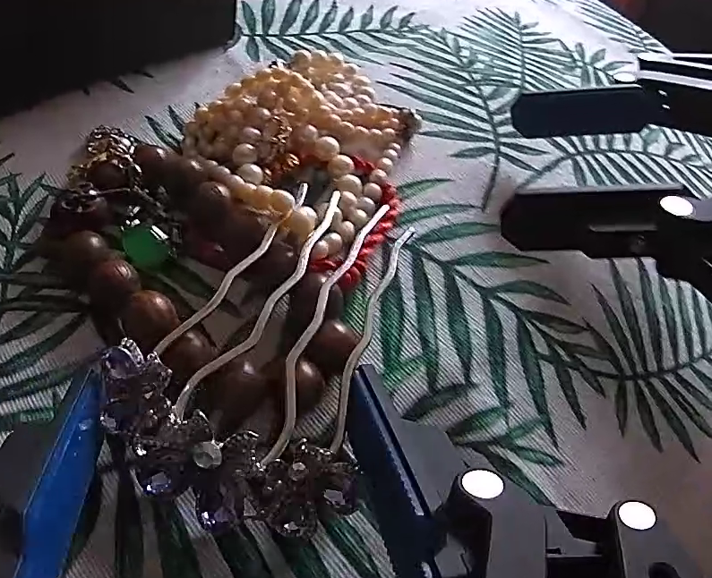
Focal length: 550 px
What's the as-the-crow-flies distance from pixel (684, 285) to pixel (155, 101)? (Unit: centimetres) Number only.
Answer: 22.0
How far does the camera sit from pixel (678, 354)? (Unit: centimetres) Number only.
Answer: 17.3
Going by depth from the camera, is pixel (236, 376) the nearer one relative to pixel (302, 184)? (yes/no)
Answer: Yes.
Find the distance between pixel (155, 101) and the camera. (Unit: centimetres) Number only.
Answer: 18.9
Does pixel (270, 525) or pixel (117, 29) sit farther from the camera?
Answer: pixel (117, 29)
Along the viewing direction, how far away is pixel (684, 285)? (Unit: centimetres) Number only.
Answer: 19.4
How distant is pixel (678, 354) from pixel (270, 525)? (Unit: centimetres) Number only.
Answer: 15.1
